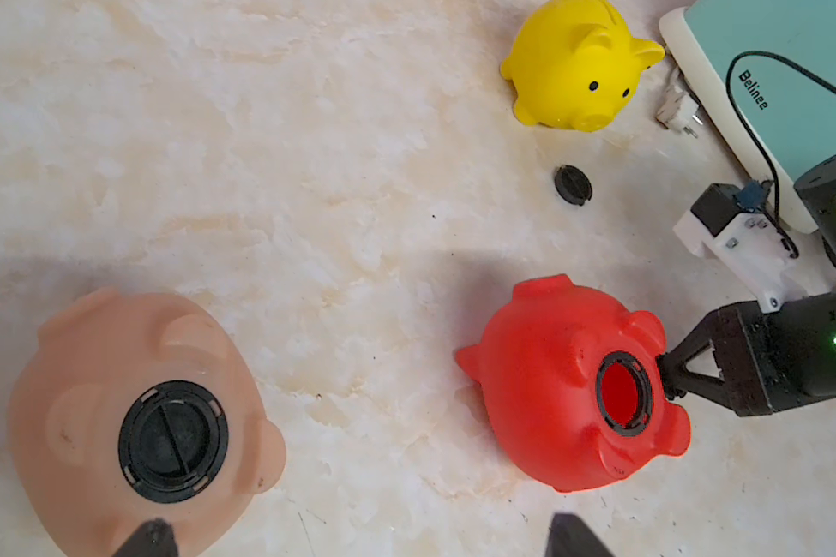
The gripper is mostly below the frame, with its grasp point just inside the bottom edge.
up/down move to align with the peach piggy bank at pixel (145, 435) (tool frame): down: 8.6 cm
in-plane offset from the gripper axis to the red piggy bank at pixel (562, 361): right: 11.5 cm / down: 11.6 cm
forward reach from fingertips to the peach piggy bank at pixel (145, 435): 10.9 cm
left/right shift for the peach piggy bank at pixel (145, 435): left: 8.4 cm
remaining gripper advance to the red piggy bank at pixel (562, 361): 18.9 cm
